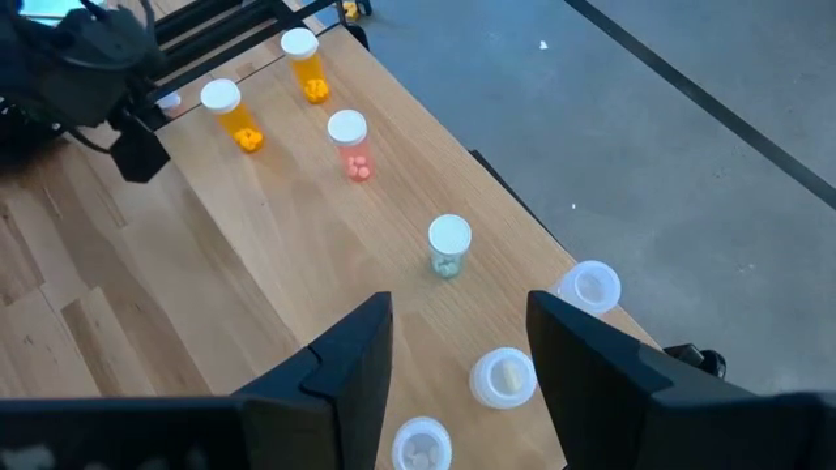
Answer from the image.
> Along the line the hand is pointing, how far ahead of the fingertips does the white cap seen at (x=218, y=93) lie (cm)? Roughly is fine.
22
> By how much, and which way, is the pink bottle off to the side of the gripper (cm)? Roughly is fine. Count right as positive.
-7
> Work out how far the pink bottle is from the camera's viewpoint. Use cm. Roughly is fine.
29
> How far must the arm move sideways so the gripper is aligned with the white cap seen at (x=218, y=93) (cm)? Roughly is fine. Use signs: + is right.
-16
